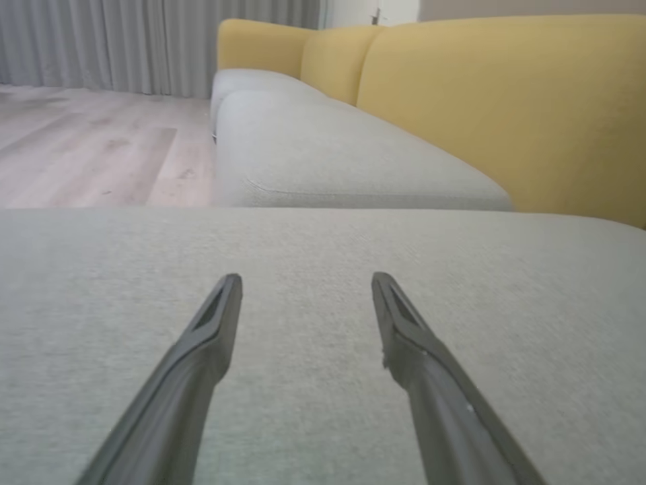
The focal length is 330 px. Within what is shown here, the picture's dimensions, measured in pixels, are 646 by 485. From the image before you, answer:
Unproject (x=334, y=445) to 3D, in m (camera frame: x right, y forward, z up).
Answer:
(0.005, 0.136, -0.087)

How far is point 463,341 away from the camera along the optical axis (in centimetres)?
20.0

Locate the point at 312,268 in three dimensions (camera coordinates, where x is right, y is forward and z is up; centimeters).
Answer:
(-0.8, 24.7, -2.0)

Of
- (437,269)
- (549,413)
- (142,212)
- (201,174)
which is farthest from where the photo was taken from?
(201,174)

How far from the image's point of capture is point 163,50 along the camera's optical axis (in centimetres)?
291.1

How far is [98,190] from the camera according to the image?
1.160 metres

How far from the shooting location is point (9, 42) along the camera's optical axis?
2549 millimetres

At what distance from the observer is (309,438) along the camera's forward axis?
0.137 m

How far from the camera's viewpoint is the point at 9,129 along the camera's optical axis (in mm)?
1619

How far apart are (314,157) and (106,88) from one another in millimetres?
3299

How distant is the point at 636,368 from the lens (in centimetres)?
20.3

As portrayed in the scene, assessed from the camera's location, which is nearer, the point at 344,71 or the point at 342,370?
the point at 342,370

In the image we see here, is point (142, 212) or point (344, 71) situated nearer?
point (142, 212)

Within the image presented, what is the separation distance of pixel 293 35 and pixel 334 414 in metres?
2.730

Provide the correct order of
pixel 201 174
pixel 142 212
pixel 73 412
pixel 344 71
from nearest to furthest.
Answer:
pixel 73 412 < pixel 142 212 < pixel 201 174 < pixel 344 71

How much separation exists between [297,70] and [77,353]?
269.1cm

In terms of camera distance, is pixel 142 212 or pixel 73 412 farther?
pixel 142 212

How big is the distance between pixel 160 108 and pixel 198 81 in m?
0.779

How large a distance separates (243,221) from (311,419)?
0.209 meters

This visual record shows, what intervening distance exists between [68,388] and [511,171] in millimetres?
833

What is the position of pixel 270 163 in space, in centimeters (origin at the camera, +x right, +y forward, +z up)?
(-9.2, 57.4, 13.7)

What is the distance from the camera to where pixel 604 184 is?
0.631 m

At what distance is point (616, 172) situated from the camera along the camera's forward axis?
2.034 ft
